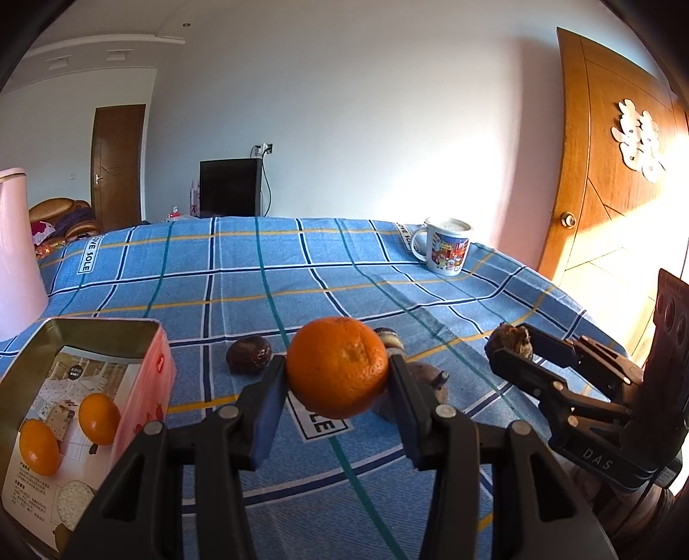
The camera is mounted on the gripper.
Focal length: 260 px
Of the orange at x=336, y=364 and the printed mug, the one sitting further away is the printed mug.
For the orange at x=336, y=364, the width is 42 mm.
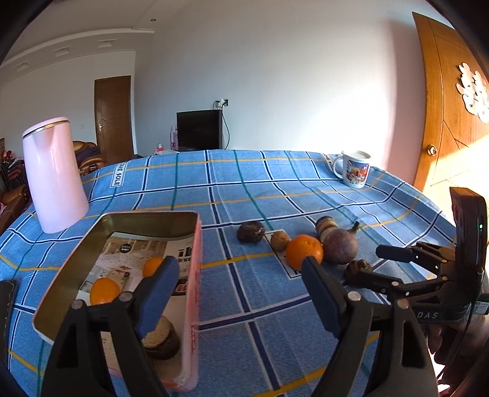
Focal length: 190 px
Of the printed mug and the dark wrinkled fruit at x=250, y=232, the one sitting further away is the printed mug.
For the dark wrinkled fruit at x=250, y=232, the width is 37 mm.
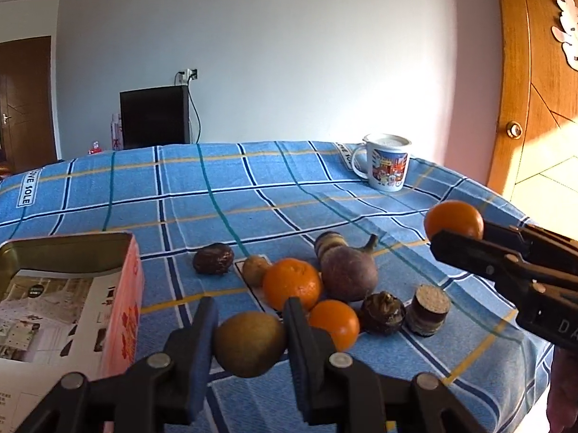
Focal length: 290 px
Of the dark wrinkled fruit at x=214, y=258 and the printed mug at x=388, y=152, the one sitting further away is the printed mug.
